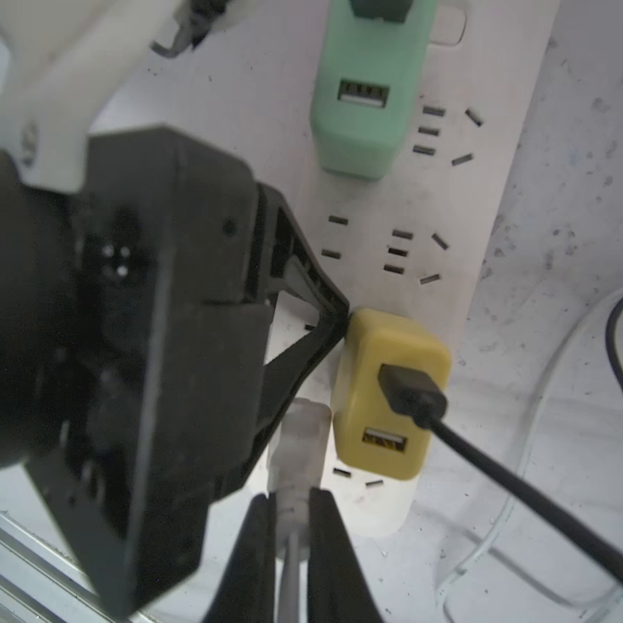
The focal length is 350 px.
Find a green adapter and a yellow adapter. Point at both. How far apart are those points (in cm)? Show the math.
Green adapter: at (373, 57), depth: about 9.0 cm
Yellow adapter: at (383, 444), depth: about 10.2 cm
Gap in the image plane: about 9.7 cm
Depth gap = 10.2 - 9.0 = 1.2 cm
Total distance = sqrt(gap in the image plane^2 + depth gap^2) = sqrt(9.7^2 + 1.2^2) = 9.8 cm
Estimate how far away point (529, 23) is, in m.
0.121
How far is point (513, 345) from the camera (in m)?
0.162
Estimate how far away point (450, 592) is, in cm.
18.2
